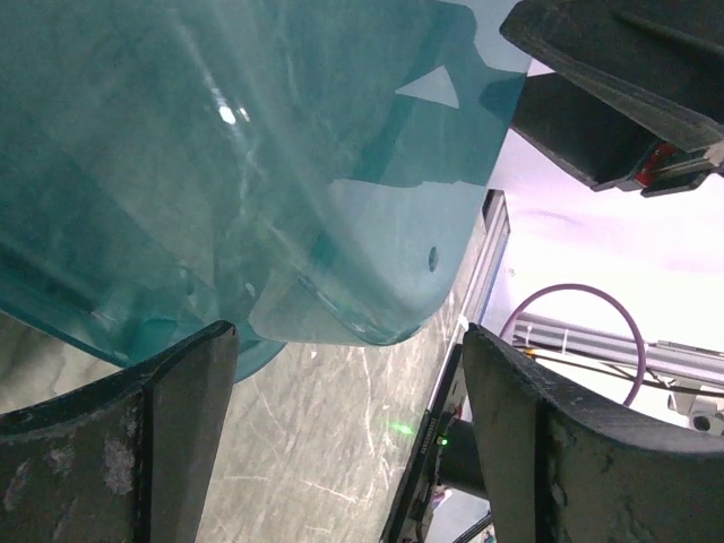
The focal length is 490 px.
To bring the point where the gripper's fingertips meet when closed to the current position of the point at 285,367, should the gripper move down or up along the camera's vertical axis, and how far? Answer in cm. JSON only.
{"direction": "down", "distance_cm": 2.9}

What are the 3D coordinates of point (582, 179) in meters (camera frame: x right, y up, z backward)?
(0.119, 0.050, -0.262)

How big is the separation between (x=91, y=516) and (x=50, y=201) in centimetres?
9.3

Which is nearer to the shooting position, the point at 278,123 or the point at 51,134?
the point at 51,134

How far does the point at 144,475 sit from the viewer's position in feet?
0.29

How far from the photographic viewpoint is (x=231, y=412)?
0.21 m

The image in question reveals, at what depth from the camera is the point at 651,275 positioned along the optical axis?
590mm

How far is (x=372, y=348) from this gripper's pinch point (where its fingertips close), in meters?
0.18

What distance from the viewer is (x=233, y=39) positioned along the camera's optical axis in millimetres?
175

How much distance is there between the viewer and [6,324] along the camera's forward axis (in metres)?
0.13

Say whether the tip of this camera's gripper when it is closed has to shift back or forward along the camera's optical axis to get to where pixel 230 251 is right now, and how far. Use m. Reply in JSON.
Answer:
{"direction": "forward", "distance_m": 0.044}

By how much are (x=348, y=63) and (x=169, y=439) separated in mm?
198

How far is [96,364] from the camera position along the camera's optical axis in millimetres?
151

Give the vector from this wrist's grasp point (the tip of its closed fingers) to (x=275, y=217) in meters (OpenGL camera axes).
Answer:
(-0.032, 0.041, -0.058)

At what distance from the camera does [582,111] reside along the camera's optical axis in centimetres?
25.5

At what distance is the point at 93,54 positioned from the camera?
5.35 inches

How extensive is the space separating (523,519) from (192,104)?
15.6 cm

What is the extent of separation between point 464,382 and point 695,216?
289 mm

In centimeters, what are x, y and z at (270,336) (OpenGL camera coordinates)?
(-4.1, -3.0, -22.2)

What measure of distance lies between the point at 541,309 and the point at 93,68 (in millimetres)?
713

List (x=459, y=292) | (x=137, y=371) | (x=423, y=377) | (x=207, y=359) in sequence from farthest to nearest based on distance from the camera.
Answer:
(x=459, y=292), (x=423, y=377), (x=207, y=359), (x=137, y=371)

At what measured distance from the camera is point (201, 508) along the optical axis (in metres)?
0.12

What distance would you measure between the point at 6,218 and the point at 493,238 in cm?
50.5

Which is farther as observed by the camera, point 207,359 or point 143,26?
point 143,26

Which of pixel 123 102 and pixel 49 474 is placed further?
pixel 123 102

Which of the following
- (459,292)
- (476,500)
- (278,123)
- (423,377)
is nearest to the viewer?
(278,123)

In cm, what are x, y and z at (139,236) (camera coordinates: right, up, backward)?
(-7.2, 1.1, -15.8)
